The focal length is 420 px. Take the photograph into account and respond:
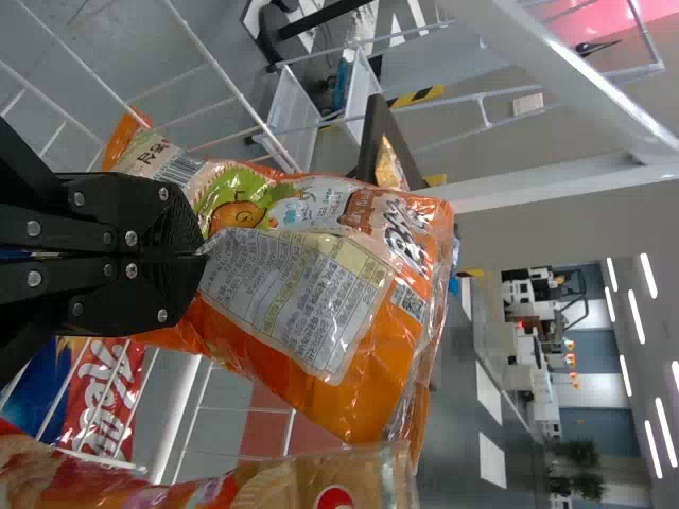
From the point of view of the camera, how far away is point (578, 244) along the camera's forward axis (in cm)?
202.9

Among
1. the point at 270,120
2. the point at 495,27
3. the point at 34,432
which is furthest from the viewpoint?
the point at 270,120

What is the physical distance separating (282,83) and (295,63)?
285 millimetres

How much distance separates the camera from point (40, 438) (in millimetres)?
227

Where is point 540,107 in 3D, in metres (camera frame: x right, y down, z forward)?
(0.807, -0.596, 1.707)

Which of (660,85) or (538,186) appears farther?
(660,85)

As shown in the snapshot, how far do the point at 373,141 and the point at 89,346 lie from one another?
3.485 feet

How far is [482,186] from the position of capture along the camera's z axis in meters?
0.267

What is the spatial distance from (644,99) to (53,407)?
77.37 inches

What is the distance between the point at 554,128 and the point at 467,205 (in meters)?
1.687

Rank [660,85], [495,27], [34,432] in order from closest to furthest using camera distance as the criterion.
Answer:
[495,27] → [34,432] → [660,85]

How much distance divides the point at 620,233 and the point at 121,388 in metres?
2.206

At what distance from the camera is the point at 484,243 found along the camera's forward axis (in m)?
2.126

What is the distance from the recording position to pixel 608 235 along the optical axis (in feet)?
6.404

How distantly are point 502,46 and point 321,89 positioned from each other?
2626 millimetres

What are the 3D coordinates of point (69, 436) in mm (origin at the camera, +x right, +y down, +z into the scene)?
(-157, 106, 237)

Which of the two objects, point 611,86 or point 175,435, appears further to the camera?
point 175,435

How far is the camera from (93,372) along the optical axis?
0.830ft

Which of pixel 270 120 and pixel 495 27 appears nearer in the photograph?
pixel 495 27

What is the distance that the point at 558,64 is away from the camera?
0.609ft

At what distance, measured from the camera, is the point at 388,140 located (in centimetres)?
131.3

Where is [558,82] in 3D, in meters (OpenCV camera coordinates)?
(0.099, -0.079, 0.192)

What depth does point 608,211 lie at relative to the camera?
5.993 feet
